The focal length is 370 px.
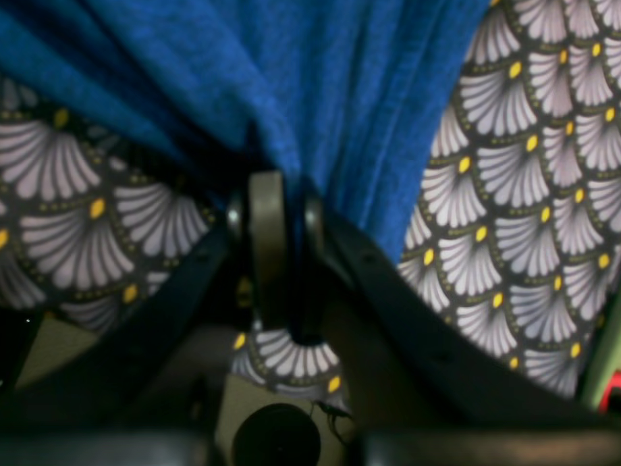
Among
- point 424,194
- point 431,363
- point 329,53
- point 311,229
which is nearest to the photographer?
point 431,363

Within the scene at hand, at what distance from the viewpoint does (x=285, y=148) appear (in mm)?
102

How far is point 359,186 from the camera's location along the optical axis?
0.392 ft

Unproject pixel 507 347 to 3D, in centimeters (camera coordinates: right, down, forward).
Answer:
(8.3, 4.8, 16.2)

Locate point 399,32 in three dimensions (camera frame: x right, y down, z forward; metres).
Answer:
(0.029, -0.067, 0.124)

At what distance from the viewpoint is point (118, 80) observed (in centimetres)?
9.7

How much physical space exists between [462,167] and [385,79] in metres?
0.051

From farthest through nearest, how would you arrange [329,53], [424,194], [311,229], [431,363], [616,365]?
[616,365] → [424,194] → [329,53] → [311,229] → [431,363]

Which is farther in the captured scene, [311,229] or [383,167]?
[383,167]

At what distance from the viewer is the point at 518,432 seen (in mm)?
42

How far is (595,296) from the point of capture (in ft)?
0.541

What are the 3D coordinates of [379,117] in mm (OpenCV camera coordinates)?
(22, -37, 121)

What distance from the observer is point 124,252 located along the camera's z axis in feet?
0.372

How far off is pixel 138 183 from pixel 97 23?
1.76 inches

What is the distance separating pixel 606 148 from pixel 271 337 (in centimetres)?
16.4

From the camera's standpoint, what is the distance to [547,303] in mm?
161

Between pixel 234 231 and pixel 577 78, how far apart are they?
16.2cm

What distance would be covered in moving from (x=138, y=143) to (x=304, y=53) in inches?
2.28

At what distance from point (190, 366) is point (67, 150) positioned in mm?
83

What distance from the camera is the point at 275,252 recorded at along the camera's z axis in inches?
3.66

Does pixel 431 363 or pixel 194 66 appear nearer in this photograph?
pixel 431 363

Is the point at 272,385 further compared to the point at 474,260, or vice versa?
the point at 474,260

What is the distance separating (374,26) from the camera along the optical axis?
12.0cm
